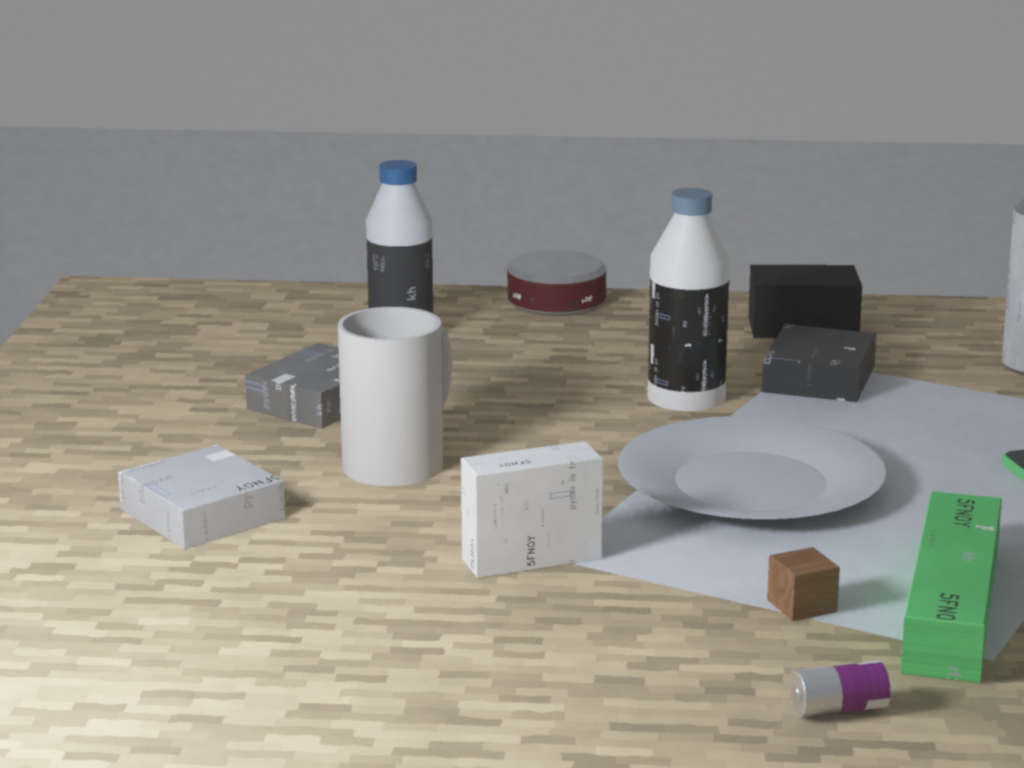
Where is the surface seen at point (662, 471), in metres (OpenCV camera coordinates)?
(0.104, 0.061, 1.534)

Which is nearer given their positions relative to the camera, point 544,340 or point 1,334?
point 544,340

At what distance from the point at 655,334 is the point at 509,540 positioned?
1.048 feet

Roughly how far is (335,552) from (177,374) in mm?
364

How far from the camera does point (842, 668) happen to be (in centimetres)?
122.5

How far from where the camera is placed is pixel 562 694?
4.106 feet

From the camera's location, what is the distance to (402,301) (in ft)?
5.831

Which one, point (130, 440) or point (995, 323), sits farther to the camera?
point (995, 323)

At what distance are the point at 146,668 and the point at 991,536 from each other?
0.517m

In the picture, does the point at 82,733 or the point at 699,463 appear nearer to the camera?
the point at 82,733

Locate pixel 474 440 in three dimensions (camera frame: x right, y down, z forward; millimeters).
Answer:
(-27, 41, 1610)

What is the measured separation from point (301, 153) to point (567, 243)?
1086mm

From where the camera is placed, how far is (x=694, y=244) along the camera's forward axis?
162.8 cm

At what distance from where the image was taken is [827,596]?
1339 mm

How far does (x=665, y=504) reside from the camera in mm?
1501

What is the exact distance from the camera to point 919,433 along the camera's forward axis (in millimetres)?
1621

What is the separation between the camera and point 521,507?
54.56 inches
